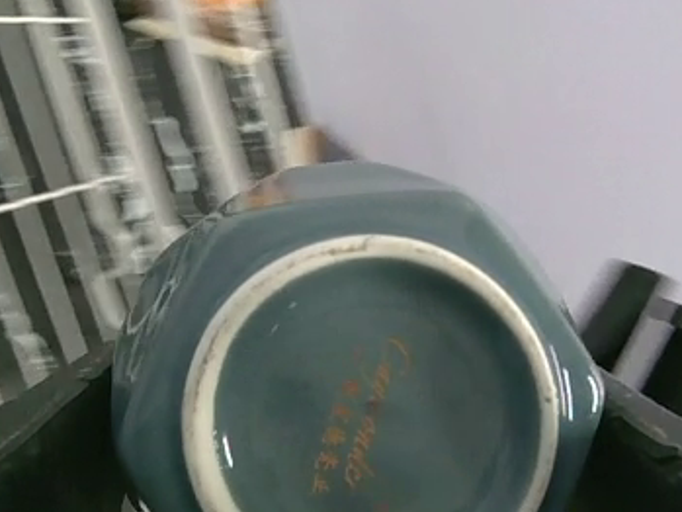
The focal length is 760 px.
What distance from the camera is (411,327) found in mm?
92

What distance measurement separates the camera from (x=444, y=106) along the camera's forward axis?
742 mm

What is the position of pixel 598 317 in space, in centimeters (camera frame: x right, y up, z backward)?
(9.8, -2.3, -28.6)

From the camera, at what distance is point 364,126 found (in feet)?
2.557

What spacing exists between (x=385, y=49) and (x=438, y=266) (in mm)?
689

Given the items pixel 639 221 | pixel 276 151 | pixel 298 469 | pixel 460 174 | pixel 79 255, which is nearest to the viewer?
pixel 298 469

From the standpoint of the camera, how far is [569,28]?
0.678 m

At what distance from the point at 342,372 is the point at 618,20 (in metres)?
0.657

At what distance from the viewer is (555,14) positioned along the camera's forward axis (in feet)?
2.228

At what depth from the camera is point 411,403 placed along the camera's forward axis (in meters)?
0.092

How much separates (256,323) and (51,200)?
0.367 meters

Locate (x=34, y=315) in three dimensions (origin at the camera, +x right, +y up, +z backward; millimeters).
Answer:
(-159, -31, -398)

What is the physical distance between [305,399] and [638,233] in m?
0.677

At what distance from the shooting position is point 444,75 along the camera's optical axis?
2.405 ft

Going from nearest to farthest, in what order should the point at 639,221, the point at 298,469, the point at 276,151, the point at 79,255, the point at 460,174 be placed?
the point at 298,469 < the point at 79,255 < the point at 276,151 < the point at 639,221 < the point at 460,174

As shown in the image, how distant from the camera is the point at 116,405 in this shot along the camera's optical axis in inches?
3.82

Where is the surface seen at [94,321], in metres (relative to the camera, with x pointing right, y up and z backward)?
(-0.139, -0.037, -0.433)

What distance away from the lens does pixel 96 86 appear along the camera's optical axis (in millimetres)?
472

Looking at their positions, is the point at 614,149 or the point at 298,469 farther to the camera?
the point at 614,149

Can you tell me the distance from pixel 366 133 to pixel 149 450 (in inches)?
27.91

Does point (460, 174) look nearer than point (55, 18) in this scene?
No

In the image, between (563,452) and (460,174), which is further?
(460,174)
